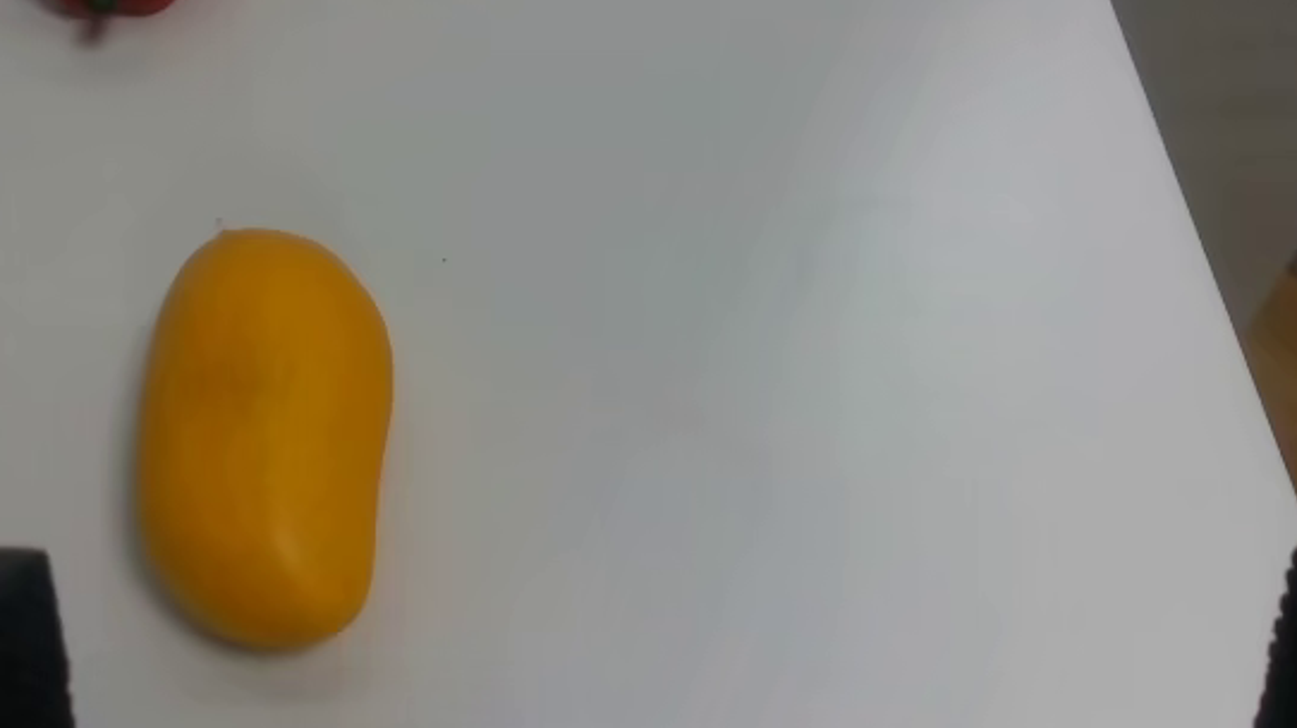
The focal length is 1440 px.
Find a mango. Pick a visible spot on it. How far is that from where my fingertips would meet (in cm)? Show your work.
Where the fingertips would meet: at (694, 666), depth ≈ 12.0 cm
Mango: at (269, 372), depth ≈ 37.4 cm
Ahead = object depth − fingertip depth = 37.4 − 12.0 = 25.4 cm
Right of the fingertips ≈ -10.0 cm
Down from the fingertips ≈ -1.1 cm
Distance = √(ahead² + right² + down²) = √(25.4² + (-10.0)² + (-1.1)²) = 27.3 cm
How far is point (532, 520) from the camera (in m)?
0.41
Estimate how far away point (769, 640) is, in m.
0.39
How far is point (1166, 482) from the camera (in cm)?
41.9
